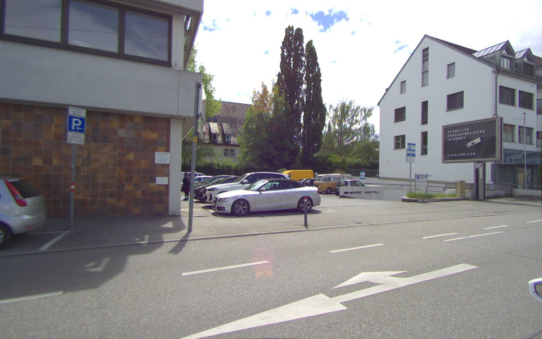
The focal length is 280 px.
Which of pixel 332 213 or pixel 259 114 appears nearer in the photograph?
pixel 332 213

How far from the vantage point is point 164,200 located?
994 centimetres

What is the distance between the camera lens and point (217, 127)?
64367 mm

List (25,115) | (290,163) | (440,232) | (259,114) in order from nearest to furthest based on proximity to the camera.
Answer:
(440,232), (25,115), (259,114), (290,163)

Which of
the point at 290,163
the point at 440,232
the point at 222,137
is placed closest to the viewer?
the point at 440,232

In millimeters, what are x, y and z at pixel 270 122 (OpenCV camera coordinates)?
(-480, -7390, 43424)

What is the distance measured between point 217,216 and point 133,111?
14.8ft

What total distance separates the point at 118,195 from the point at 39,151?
2524mm

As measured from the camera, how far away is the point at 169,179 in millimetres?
9996

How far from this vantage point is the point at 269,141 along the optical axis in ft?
155

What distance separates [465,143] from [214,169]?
3109 centimetres

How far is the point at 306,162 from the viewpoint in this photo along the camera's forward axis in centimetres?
5337

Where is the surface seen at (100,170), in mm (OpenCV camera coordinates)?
(-5690, -26, 9134)

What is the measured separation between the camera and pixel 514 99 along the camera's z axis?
1025 inches

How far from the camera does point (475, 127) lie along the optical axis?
19.4m

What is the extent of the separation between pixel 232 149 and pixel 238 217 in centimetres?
5467

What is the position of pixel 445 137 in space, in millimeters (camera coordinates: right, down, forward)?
(13206, -2506, 21293)

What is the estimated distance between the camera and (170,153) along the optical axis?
32.8 feet

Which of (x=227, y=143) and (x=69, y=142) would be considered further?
(x=227, y=143)

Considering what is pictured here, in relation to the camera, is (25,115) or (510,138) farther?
(510,138)

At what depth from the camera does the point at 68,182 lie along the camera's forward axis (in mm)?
7361

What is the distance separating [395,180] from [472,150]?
14.1 m

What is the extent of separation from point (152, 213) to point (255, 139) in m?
34.3
